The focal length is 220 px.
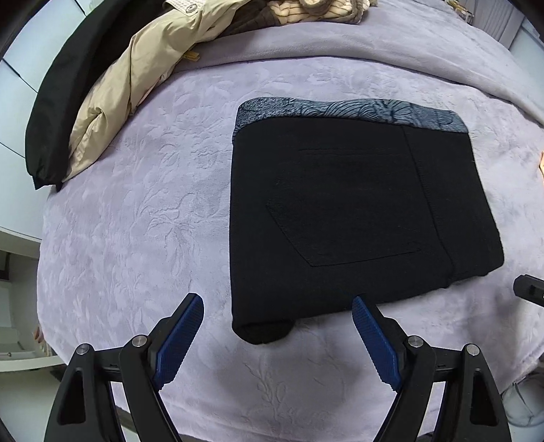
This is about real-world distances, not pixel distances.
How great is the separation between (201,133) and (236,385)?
0.30 meters

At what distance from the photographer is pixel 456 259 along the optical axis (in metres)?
0.14

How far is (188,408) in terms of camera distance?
168mm

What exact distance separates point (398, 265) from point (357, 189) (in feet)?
0.22

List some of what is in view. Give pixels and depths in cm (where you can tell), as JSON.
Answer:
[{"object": "black pants", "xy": [346, 221], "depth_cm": 15.4}, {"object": "lilac blanket", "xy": [140, 213], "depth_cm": 25.5}, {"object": "black garment", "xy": [61, 100]}, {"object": "beige jacket", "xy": [132, 86], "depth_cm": 25.8}]

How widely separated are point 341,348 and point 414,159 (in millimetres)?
190

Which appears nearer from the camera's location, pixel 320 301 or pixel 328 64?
pixel 320 301

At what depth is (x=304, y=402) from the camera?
158mm

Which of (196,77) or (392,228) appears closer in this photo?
(392,228)

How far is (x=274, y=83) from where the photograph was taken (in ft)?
0.91

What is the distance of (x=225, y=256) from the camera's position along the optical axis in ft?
0.74

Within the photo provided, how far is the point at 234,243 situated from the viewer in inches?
6.33

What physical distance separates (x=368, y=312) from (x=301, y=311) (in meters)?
0.06

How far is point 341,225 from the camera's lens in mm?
153

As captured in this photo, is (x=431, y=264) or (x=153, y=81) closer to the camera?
(x=431, y=264)

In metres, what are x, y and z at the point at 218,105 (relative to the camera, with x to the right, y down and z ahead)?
(-0.076, -0.165, 0.274)

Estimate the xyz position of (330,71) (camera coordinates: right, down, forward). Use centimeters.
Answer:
(8.7, -23.0, 27.2)

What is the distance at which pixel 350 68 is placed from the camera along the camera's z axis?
269 millimetres
